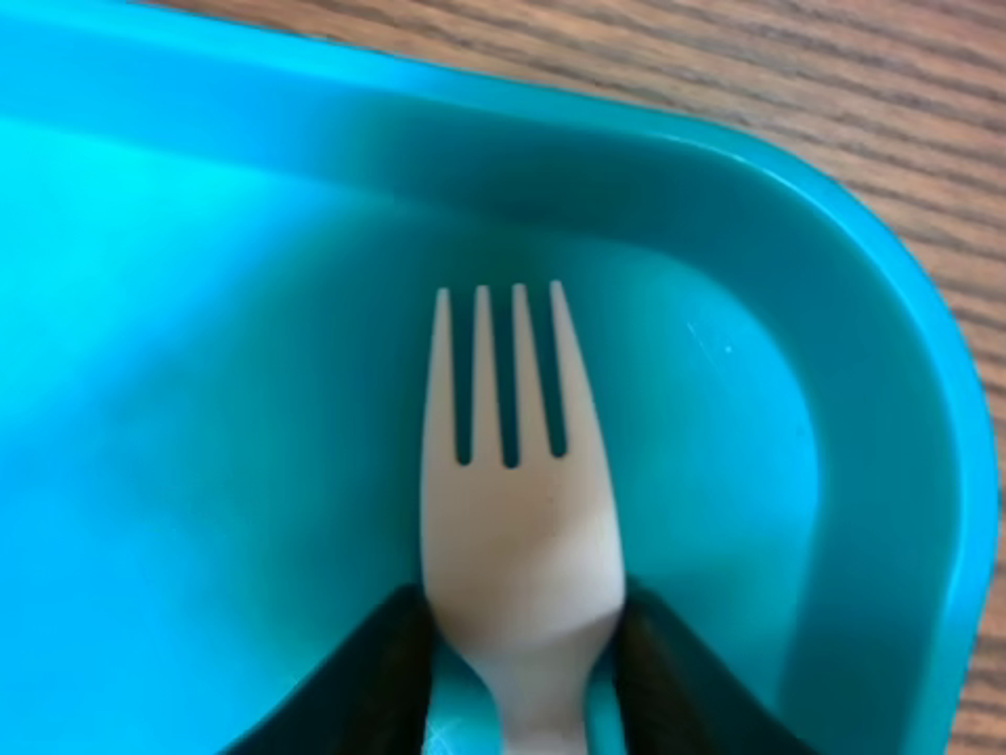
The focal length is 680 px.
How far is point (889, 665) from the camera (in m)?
0.087
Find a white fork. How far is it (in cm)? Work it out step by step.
Location: (520, 535)
Edges: (422, 527), (615, 516)
Span in the image = √((615 - 422)² + (527 - 516)²) = 193 px
True span ≈ 2.4 cm
Depth = focal length × true span / span in the image = 680 × 2.4 / 193 = 8.5 cm
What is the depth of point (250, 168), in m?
0.093
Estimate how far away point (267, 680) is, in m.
0.100
